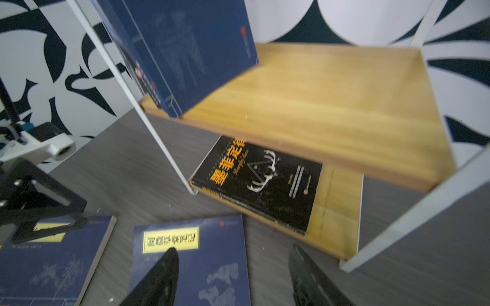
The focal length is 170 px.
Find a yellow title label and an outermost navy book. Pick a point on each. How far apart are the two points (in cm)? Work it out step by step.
Yellow title label: pixel (179, 238), depth ≈ 29.3 cm
Outermost navy book: pixel (208, 241), depth ≈ 28.9 cm
Difference in the image plane ≈ 5.0 cm
Depth difference = 29.3 - 28.9 = 0.4 cm
Total distance = sqrt(difference in the image plane^2 + depth difference^2) = sqrt(5.0^2 + 0.4^2) = 5.0 cm
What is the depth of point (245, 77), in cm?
21.5
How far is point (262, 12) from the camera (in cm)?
34.4
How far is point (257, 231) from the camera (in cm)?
30.3
